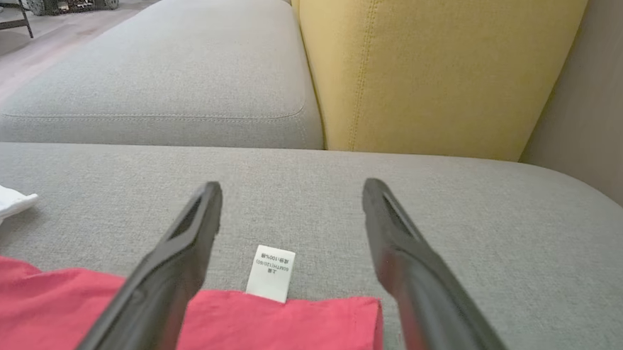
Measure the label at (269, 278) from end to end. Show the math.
Actual size ≈ 3.2 cm
Opposite edges: (265, 298), (277, 249)
Apparent size = √((277 - 265)² + (298 - 249)²) = 50 px
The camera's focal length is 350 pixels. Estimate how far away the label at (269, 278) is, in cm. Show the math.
Depth = focal length · actual size / apparent size = 350 · 3.2 / 50 = 22.4 cm
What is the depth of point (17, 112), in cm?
55.7
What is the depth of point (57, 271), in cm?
22.1
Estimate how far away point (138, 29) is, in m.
0.860
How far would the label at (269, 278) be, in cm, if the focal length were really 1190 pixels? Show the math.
Depth = focal length · actual size / apparent size = 1190 · 3.2 / 50 = 76.2 cm
